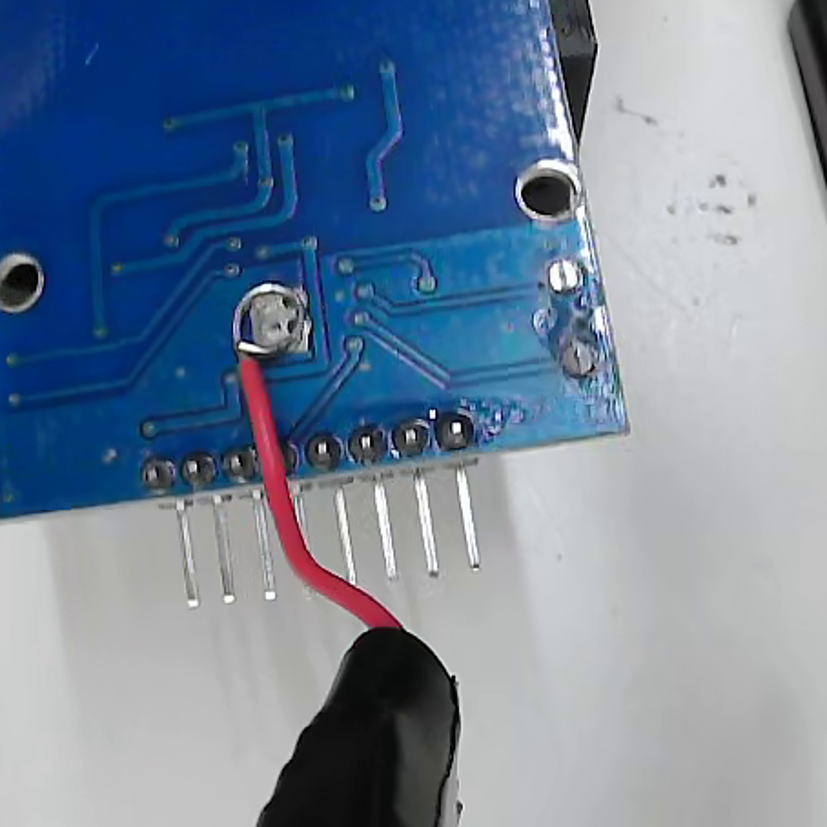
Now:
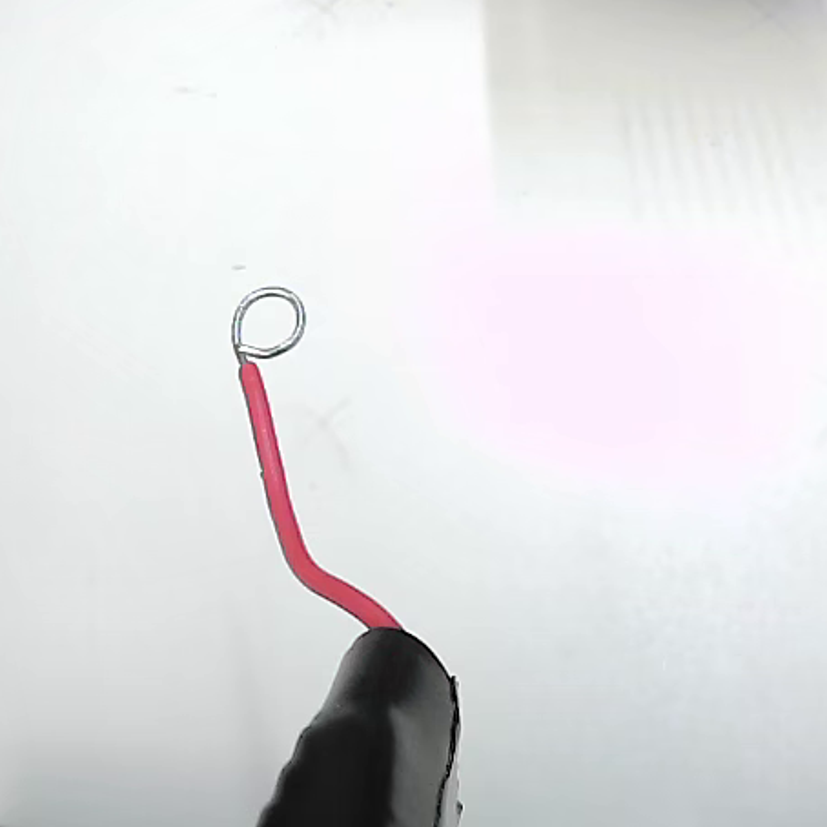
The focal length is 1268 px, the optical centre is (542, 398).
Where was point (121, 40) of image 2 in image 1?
out of view
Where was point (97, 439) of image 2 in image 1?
out of view
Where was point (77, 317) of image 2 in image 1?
out of view
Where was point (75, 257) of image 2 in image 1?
out of view
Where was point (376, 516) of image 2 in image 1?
out of view
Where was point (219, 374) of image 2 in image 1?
out of view
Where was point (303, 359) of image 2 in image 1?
out of view
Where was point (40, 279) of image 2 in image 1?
out of view
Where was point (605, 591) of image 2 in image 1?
out of view
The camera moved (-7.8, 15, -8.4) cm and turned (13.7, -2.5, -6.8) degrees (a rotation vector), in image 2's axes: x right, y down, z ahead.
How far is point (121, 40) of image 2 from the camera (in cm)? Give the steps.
In image 1: out of view, so can't triangulate
Estimated depth ≈ 29.8 cm
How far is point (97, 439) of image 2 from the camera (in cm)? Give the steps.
In image 1: out of view, so can't triangulate
Estimated depth ≈ 25.2 cm
